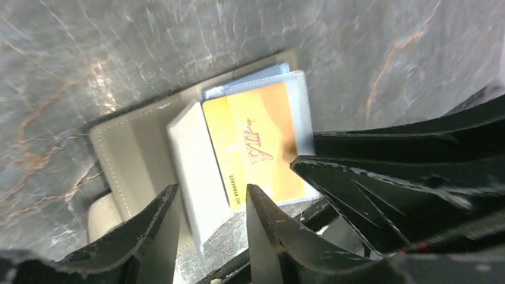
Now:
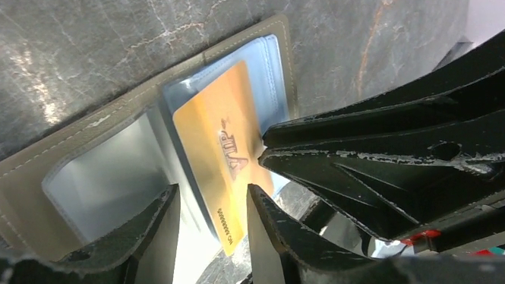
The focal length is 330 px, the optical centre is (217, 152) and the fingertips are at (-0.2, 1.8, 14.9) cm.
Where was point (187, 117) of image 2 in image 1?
[219, 112]
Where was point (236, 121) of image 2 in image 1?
[262, 123]
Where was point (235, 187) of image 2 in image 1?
[249, 167]
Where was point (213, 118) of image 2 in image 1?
[240, 116]
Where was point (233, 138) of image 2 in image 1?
[258, 135]
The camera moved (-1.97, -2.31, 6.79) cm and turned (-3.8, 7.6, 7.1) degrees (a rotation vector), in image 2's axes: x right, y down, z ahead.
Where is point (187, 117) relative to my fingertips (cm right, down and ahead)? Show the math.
Same point in image 1: (219, 112)
Lens distortion: small
With the camera's turn undone = (219, 112) rotated by (3.8, -7.6, -7.1) degrees = (168, 92)
Disparity in y = 92 − 117 = -25 px
Pixels from centre = 92 − 152 = -60 px
Depth = (focal length × move down − pixels from centre × move ahead) / disparity = (330 × (-2.31) − (-60) × 6.79) / (-25) = (-762.3 − (-407.4)) / (-25) = -354.9 / (-25) = 14.2 cm
Right of the camera = (x − centre x) × depth / focal length = (187 − 217) × 14.2 / 330 = -1.3 cm
Down from the camera = (y − centre y) × depth / focal length = (117 − 152) × 14.2 / 330 = -1.5 cm
From the fingertips = (right, down, depth) − fingertips = (-1.3, -1.5, 14.2) − (-0.2, 1.8, 14.9) = (-1.1, -3.3, -0.7) cm
Between the fingers? no
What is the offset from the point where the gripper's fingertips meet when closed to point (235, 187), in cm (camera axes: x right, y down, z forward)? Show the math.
Same point in image 1: (249, 167)
Lens distortion: small
With the camera's turn undone = (249, 167) rotated by (3.8, -7.6, -7.1) degrees = (205, 144)
Disparity in y = 144 − 187 = -43 px
Pixels from centre = 144 − 152 = -8 px
Depth = (focal length × move down − pixels from centre × move ahead) / disparity = (330 × (-2.31) − (-8) × 6.79) / (-43) = (-762.3 − (-54.32)) / (-43) = -707.98 / (-43) = 16.5 cm
Right of the camera = (x − centre x) × depth / focal length = (235 − 217) × 16.5 / 330 = 0.9 cm
Down from the camera = (y − centre y) × depth / focal length = (187 − 152) × 16.5 / 330 = 1.8 cm
From the fingertips = (right, down, depth) − fingertips = (0.9, 1.8, 16.5) − (-0.2, 1.8, 14.9) = (1.1, 0.0, 1.6) cm
Between the fingers? maybe
